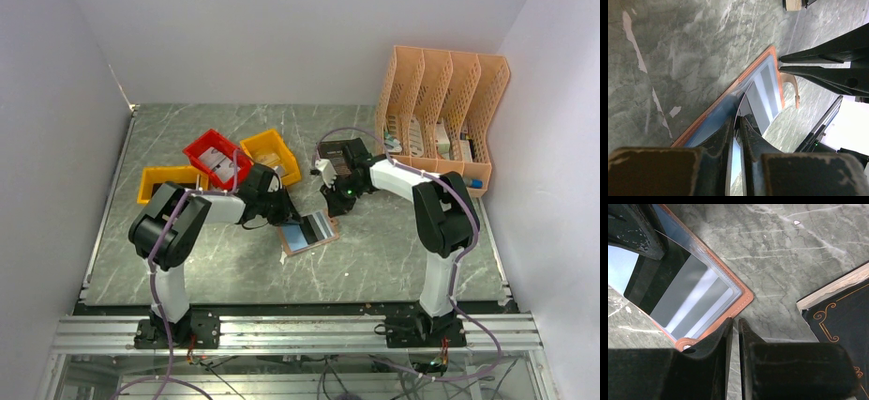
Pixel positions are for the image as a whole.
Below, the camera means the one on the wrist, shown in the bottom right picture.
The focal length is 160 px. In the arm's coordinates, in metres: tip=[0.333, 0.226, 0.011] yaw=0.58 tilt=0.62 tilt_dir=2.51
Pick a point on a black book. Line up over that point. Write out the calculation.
Black book: at (844, 322)
Going straight down, the gripper lands at: (738, 318)
Gap right in the image: about 0.083 m
Gap up in the image: about 0.012 m (measured parallel to the ground, though from here the point appears below the landing spot)
Image right, in the arm's axes = (cos(yaw), sin(yaw)) = (cos(0.58), sin(0.58)) = (0.836, 0.548)
Image up, in the arm's axes = (-sin(yaw), cos(yaw)) = (-0.548, 0.836)
Move = gap right * image right + gap up * image up = 0.083 * (0.836, 0.548) + 0.012 * (-0.548, 0.836) = (0.063, 0.056) m
Goal = tip + move = (0.333, 0.226) + (0.063, 0.056) = (0.396, 0.282) m
Distance to move = sqrt(0.063^2 + 0.056^2) = 0.084 m
Already lined up (within 0.02 m)? 0.084 >= 0.02, so no
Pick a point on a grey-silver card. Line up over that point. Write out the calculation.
Grey-silver card: at (685, 291)
Going straight down, the gripper lands at: (738, 318)
Gap right in the image: about -0.050 m
Gap up in the image: about 0.023 m
Image right, in the arm's axes = (cos(yaw), sin(yaw)) = (cos(0.58), sin(0.58)) = (0.836, 0.548)
Image up, in the arm's axes = (-sin(yaw), cos(yaw)) = (-0.548, 0.836)
Move = gap right * image right + gap up * image up = -0.050 * (0.836, 0.548) + 0.023 * (-0.548, 0.836) = (-0.054, -0.008) m
Goal = tip + move = (0.333, 0.226) + (-0.054, -0.008) = (0.279, 0.218) m
Distance to move = sqrt((-0.054)^2 + (-0.008)^2) = 0.055 m
Already lined up (within 0.02 m)? 0.055 >= 0.02, so no
